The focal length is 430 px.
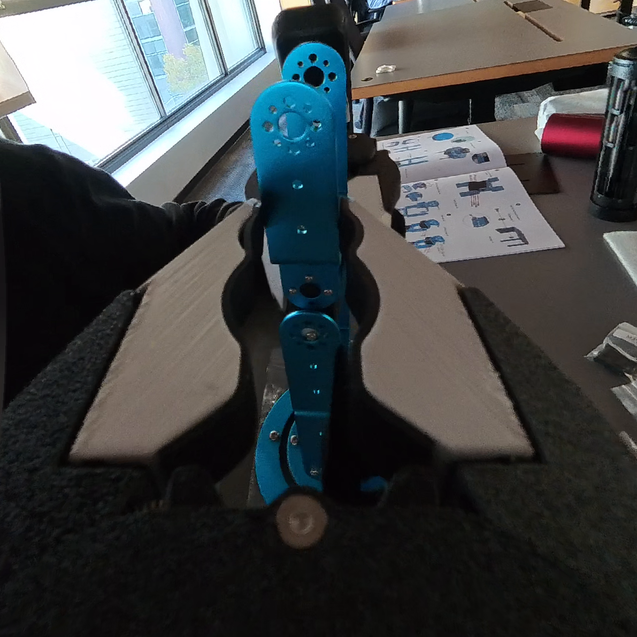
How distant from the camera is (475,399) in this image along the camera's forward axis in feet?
0.244

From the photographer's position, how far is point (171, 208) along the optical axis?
46.2cm

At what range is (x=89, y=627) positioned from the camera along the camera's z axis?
0.049 m

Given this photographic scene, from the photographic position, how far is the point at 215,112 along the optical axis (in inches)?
117.13

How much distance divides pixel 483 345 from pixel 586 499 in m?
0.028

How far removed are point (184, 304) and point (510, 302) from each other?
413mm

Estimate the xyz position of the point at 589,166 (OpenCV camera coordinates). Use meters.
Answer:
(0.384, -0.222, 0.594)

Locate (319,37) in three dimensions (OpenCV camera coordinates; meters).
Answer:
(0.000, -0.162, 0.222)

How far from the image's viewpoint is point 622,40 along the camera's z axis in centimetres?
98.3

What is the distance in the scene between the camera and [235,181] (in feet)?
9.109

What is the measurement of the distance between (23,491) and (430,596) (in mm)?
53

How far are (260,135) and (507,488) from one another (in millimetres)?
105

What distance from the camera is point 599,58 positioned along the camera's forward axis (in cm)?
97.8

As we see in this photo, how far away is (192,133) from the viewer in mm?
2707

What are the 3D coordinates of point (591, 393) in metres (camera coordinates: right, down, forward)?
(0.211, 0.053, 0.356)

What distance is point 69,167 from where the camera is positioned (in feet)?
1.245

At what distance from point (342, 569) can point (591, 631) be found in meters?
0.025
